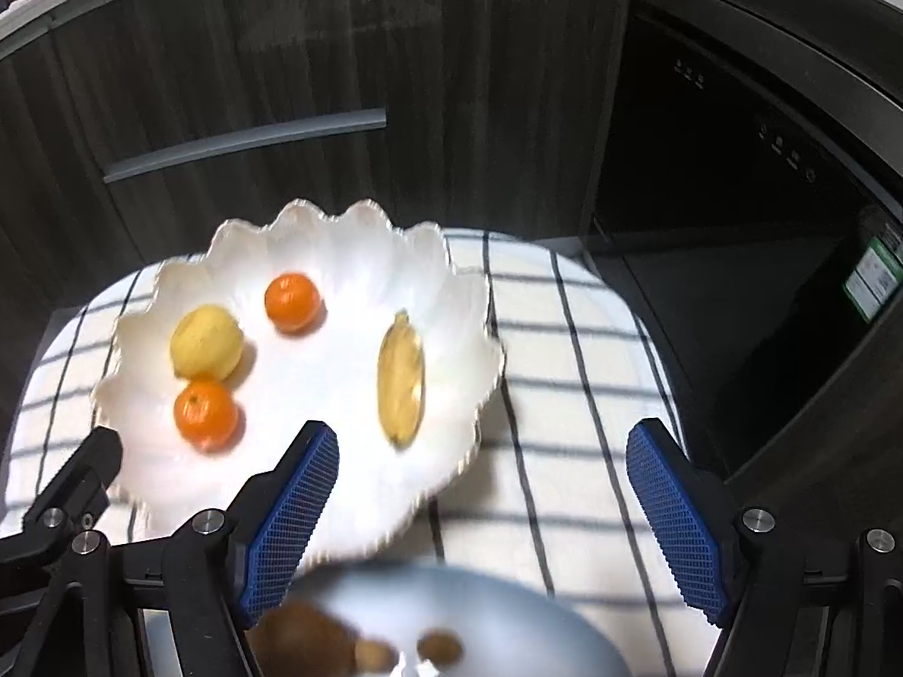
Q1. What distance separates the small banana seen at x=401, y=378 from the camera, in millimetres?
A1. That's 299 mm.

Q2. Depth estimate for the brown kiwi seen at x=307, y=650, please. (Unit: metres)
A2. Depth: 0.168 m.

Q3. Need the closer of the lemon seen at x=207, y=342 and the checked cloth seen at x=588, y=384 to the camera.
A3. Closer: the lemon

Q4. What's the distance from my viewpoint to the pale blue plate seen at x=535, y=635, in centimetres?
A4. Estimated at 20.8 cm.

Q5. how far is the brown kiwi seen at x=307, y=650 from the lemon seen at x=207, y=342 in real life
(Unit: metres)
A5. The distance is about 0.212 m.

